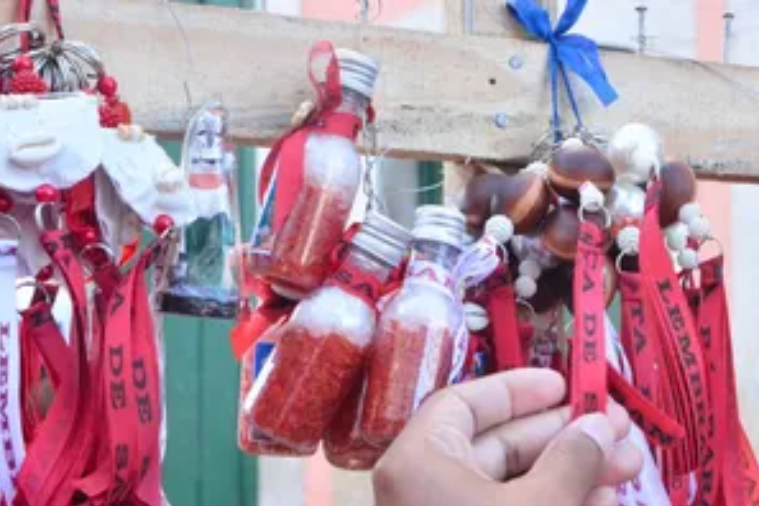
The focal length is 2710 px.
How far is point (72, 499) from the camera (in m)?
1.386
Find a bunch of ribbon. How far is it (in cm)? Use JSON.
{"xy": [627, 346], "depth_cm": 150.3}
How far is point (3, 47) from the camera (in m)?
1.379
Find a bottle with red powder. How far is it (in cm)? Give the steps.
Location: (323, 187)
Opposite edges: (290, 297), (364, 54)
Apparent span = √((364 - 290)² + (297 - 54)²) = 254 px
True span ≈ 13.0 cm
Distance from the camera = focal length × true span / apparent span = 2710 × 13.0 / 254 = 138.7 cm
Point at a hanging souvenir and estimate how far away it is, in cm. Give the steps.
Location: (210, 226)
Opposite edges: (203, 315), (213, 106)
Apparent span = √((213 - 203)² + (315 - 106)²) = 209 px
True span ≈ 11.0 cm
Distance from the camera = focal length × true span / apparent span = 2710 × 11.0 / 209 = 142.6 cm
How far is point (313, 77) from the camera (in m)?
1.438
